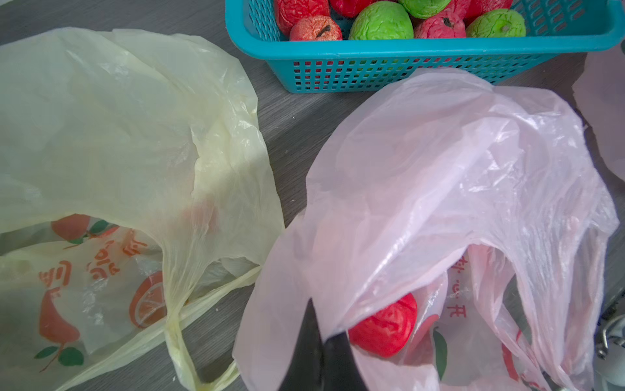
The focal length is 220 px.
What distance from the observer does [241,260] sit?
230mm

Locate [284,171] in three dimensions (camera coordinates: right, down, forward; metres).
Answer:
(-0.037, -0.020, 0.257)

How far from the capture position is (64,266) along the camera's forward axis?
0.195 meters

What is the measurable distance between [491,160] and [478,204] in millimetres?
20

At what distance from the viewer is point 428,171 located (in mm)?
84

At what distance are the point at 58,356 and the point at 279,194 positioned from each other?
0.246 metres

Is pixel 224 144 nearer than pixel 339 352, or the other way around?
pixel 339 352

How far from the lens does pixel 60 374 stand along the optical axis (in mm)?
204

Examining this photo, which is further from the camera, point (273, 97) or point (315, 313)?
point (273, 97)

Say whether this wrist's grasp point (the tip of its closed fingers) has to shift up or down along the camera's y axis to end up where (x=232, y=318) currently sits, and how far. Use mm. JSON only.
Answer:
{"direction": "down", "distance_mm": 75}

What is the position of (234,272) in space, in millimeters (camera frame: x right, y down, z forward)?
(-85, 81, 227)

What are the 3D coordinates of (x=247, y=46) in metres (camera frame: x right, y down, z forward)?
(-0.054, -0.105, 0.171)

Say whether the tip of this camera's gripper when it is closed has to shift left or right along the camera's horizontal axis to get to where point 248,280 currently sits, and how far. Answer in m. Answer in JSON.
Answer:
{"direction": "left", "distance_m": 0.069}

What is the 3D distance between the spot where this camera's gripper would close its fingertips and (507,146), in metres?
0.115

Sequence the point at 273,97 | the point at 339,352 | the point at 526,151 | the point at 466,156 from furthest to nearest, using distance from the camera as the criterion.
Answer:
1. the point at 273,97
2. the point at 526,151
3. the point at 466,156
4. the point at 339,352

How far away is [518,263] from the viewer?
0.405 feet

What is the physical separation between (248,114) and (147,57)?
98 millimetres

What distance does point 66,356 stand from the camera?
0.201m

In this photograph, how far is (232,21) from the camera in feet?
0.574

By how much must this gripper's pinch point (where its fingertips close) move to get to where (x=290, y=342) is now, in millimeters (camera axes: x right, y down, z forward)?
(-12, 17, 7)

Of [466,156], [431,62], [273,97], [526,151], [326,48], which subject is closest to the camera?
[466,156]

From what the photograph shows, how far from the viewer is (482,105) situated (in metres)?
0.099

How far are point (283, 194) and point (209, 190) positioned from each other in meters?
0.077

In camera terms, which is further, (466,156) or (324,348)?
(466,156)

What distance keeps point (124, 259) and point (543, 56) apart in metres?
0.453

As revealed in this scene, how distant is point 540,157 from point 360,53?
132 mm

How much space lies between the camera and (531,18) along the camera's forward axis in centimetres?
26.0
